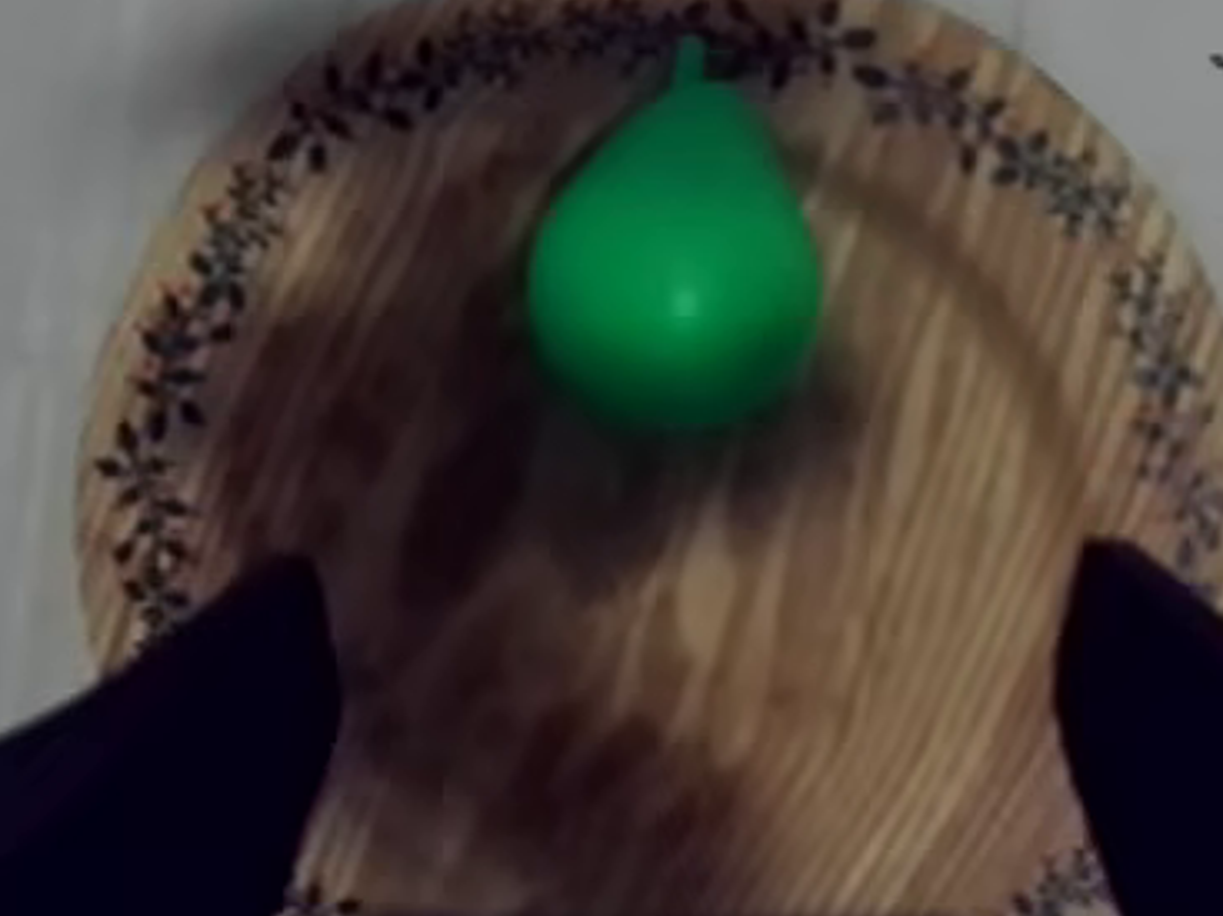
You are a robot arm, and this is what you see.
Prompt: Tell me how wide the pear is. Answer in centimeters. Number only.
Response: 6.4

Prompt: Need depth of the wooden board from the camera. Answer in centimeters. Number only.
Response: 31.8

